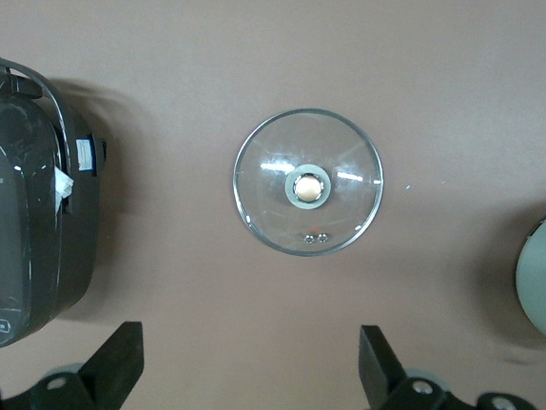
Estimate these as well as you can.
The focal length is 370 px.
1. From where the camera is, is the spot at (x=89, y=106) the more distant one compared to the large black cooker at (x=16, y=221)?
yep
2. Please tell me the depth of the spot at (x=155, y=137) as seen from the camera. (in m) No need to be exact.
It's 0.61m away.
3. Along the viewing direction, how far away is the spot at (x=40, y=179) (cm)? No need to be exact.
46cm or so.
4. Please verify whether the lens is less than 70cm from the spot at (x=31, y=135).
yep
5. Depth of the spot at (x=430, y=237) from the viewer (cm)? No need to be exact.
Estimated at 60cm.
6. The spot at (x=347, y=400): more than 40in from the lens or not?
nope
